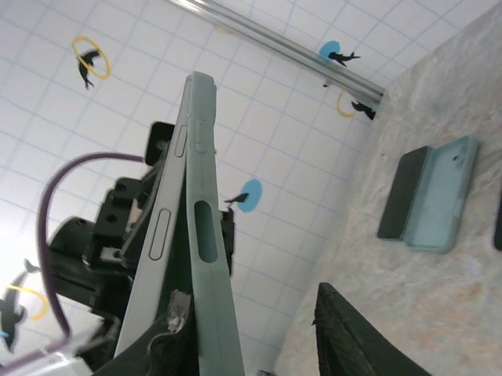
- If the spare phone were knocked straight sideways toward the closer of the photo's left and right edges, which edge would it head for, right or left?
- right
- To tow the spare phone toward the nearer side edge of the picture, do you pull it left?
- no
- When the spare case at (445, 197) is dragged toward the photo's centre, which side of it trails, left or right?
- right
